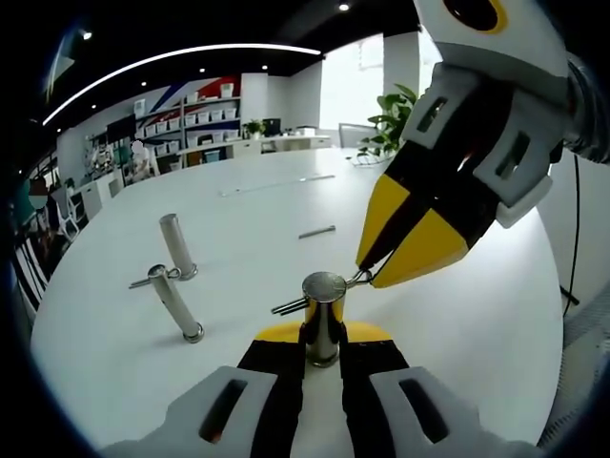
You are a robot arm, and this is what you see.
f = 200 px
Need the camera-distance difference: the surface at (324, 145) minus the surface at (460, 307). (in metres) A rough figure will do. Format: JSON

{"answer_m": 3.2}

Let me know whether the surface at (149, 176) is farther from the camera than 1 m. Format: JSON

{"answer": true}

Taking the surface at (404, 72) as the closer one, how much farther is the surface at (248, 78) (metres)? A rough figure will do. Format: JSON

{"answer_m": 2.1}

